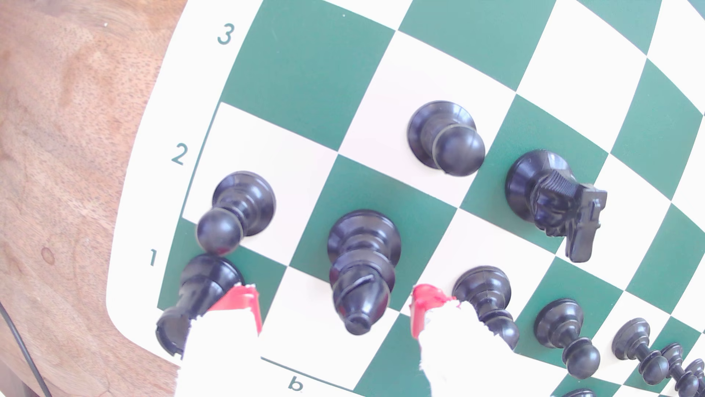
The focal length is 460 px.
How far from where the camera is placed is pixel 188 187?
127mm

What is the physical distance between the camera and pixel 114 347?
148mm

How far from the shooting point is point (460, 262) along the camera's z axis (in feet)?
0.44

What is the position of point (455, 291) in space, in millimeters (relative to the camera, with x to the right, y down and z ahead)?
(26, 26, 136)

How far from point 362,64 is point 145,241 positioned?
8.8 centimetres

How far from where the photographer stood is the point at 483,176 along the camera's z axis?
127mm

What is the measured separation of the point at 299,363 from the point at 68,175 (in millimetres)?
108

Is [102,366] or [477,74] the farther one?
[102,366]

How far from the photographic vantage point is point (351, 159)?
0.411 feet

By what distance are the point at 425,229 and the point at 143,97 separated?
9.6cm

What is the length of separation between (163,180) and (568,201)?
11.4 centimetres

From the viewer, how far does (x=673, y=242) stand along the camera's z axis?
0.445ft

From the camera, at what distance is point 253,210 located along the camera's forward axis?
0.12m

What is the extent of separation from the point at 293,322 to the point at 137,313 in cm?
6.0

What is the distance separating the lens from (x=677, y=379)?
139 mm

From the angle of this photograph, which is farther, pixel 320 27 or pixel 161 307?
pixel 161 307

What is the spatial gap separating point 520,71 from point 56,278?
185mm

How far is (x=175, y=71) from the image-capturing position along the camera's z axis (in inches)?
4.55

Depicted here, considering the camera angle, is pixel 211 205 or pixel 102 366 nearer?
pixel 211 205

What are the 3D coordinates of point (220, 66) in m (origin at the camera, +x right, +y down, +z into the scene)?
(-0.042, -0.040, 0.116)

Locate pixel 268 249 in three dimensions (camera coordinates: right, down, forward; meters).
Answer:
(-0.030, 0.013, 0.133)
